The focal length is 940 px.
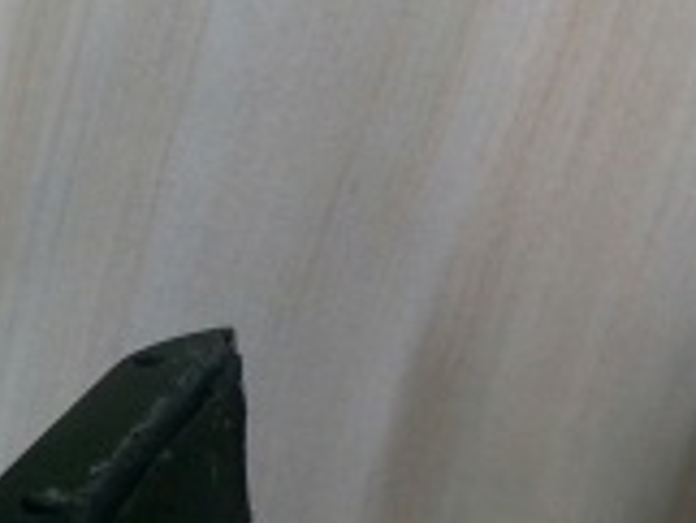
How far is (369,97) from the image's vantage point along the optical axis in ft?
0.447

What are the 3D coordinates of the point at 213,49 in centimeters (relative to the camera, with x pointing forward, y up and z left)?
(14.2, 3.0, 1.8)

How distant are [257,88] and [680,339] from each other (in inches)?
2.75

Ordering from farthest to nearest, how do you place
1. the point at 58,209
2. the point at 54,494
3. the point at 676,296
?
the point at 58,209, the point at 676,296, the point at 54,494

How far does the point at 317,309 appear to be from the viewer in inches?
5.37

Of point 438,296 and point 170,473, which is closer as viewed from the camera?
point 170,473

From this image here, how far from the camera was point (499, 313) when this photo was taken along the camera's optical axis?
130mm

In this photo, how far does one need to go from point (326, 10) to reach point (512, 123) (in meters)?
0.031

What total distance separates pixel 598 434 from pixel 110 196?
7.8 centimetres

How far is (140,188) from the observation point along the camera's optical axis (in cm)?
14.3

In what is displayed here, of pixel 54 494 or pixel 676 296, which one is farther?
pixel 676 296

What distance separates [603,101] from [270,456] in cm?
6.9

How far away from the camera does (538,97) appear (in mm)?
131

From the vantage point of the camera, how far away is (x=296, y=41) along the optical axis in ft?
0.456

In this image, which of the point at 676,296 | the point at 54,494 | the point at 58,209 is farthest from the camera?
the point at 58,209

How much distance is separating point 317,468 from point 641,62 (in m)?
0.073

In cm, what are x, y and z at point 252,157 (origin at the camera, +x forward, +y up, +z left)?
(13.9, 1.5, 1.3)

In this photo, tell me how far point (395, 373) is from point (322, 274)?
1.8cm

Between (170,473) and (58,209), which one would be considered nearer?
(170,473)

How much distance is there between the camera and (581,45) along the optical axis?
0.130 metres

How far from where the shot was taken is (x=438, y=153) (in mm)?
134

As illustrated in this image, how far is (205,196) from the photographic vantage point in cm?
14.1

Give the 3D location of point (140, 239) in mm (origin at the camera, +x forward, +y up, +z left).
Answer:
(143, 3, 29)
